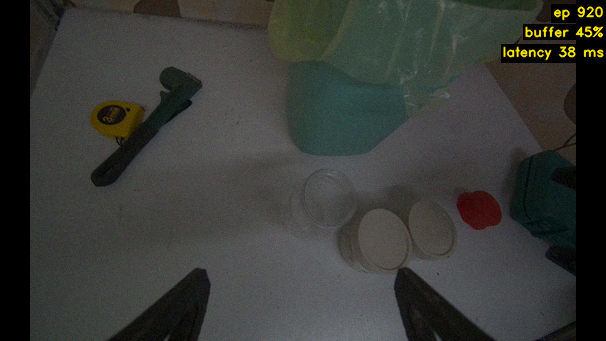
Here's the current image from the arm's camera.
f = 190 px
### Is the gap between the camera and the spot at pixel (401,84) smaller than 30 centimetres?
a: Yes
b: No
a

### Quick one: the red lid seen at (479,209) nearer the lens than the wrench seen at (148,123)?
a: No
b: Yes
a

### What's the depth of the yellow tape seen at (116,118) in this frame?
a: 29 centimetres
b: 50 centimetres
a

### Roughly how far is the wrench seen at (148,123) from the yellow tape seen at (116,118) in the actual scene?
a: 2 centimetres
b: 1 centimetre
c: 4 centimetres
c

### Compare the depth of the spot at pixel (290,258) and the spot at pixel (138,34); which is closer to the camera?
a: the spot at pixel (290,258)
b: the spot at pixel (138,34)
a

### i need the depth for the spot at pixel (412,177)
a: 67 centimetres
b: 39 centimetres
b

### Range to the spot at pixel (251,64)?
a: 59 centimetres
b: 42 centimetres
b

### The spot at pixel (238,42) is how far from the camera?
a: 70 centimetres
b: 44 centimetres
b

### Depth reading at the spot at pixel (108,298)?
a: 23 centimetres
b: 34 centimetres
a

